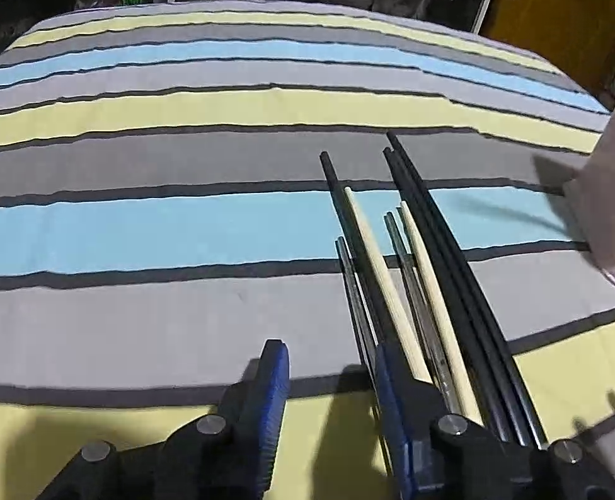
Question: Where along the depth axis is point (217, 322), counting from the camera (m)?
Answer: Roughly 0.141 meters

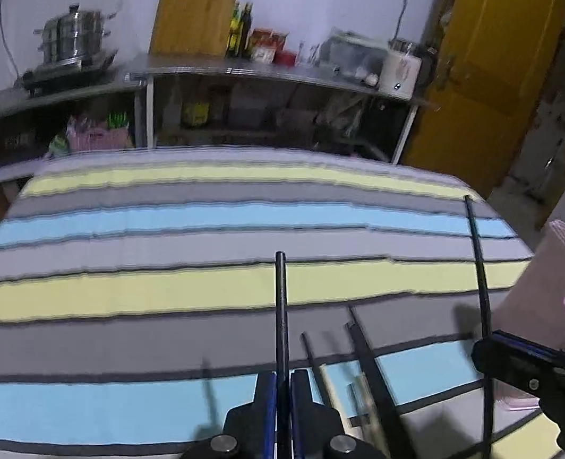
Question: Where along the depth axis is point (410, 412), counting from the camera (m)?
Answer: Roughly 0.195 meters

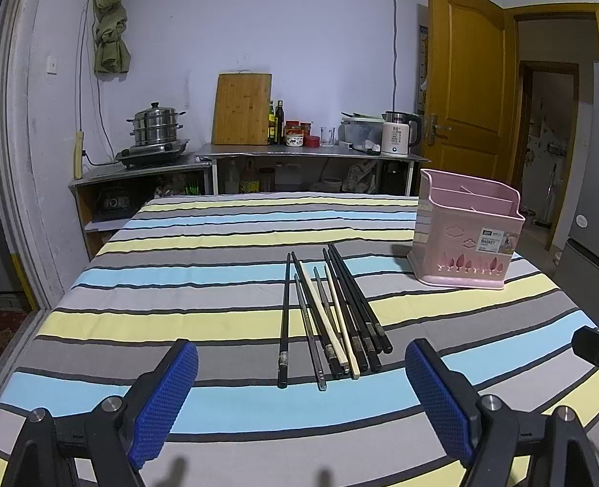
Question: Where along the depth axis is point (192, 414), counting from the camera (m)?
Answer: Roughly 0.188 meters

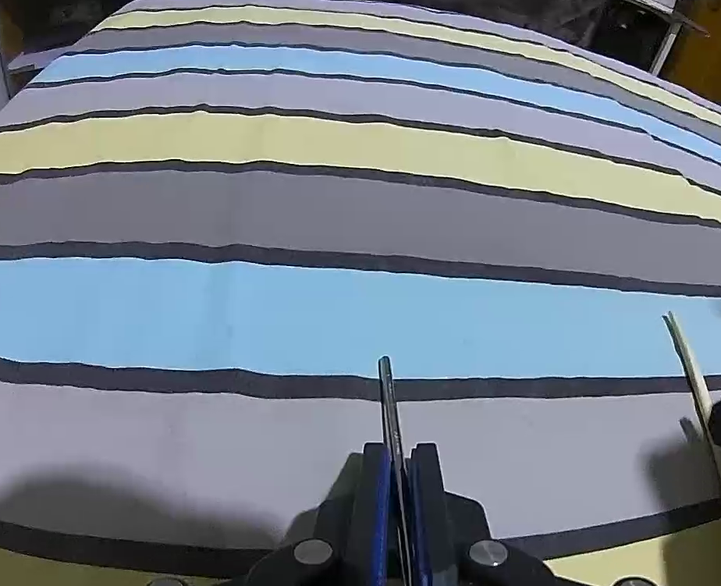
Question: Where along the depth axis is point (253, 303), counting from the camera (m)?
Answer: Roughly 0.153 meters

